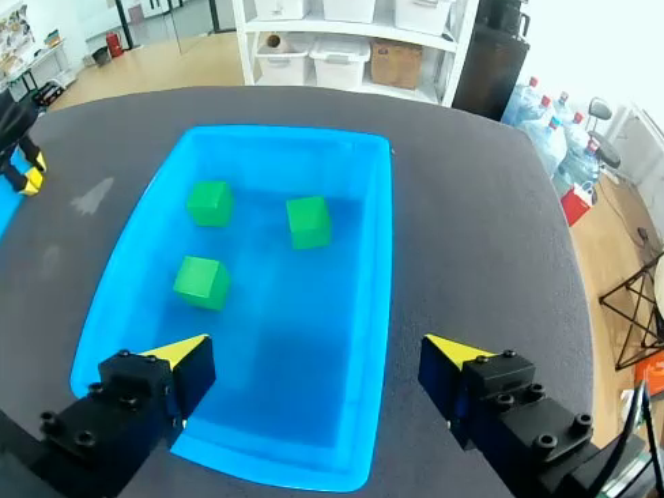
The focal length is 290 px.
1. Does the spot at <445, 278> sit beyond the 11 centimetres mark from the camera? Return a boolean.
true
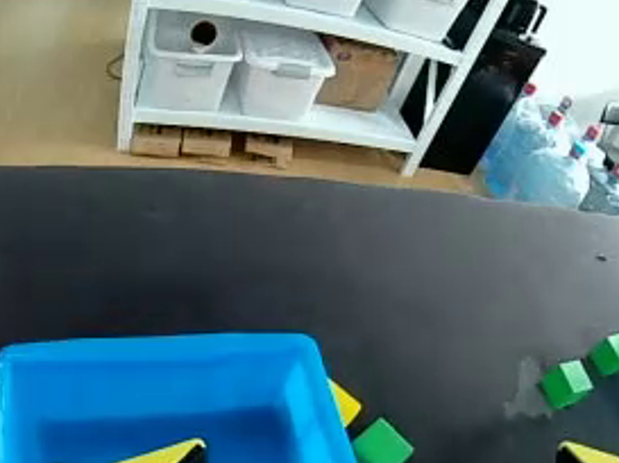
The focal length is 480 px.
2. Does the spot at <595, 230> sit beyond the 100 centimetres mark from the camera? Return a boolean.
false
